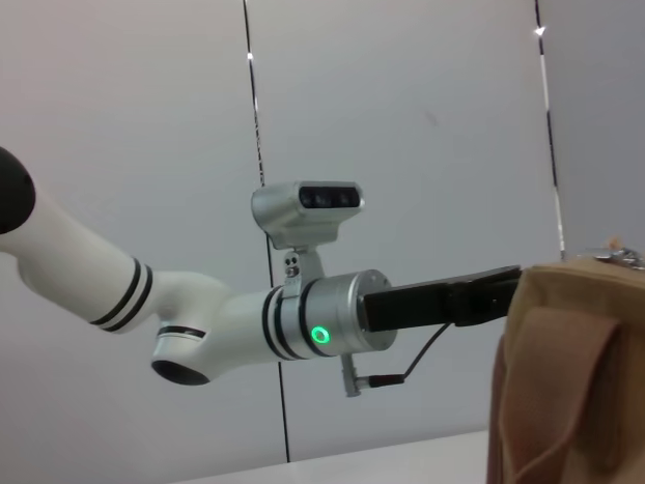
real distance point (246, 81) to point (55, 425) (inches)	19
point (141, 219) to point (557, 194) straight line (inches)	22
real distance point (391, 436) to point (288, 468) (inches)	6
